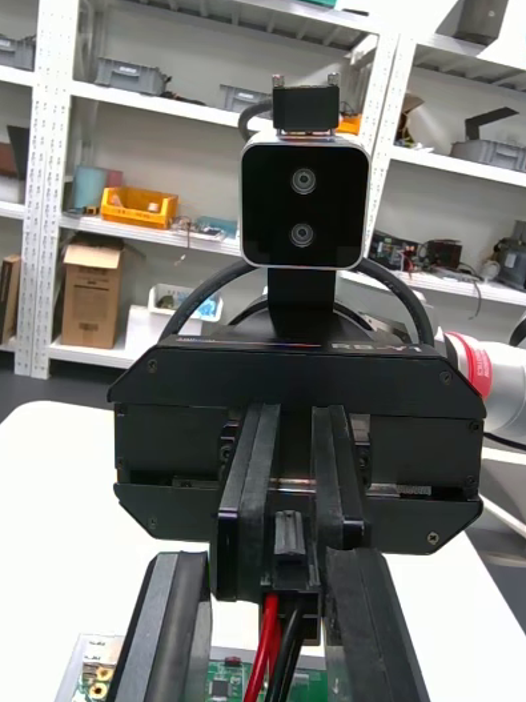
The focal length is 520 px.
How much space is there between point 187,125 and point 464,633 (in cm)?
232.1

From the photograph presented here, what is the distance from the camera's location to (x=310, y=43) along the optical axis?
7.240 ft

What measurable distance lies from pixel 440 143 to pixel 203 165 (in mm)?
1087

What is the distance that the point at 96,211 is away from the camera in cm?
234.7

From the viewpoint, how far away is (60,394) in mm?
2260

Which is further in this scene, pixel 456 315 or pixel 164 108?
pixel 456 315

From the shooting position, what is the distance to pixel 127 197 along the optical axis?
2372 millimetres

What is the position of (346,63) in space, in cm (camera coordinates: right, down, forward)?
(36.7, -126.6, 222.1)

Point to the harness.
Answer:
[281,605]

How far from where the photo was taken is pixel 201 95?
89.78 inches

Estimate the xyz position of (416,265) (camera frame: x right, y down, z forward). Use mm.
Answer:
(778, -435, 2616)

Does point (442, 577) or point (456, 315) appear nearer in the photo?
point (442, 577)

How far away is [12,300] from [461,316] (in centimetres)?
221.0

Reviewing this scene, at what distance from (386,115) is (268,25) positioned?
0.637 m

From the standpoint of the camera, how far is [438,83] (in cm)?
219.6

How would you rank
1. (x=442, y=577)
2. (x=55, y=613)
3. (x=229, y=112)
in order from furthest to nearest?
(x=229, y=112) → (x=442, y=577) → (x=55, y=613)

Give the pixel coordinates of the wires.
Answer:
(270, 665)

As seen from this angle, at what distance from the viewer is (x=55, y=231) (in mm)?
2231

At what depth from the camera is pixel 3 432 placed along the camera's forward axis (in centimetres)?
81.0
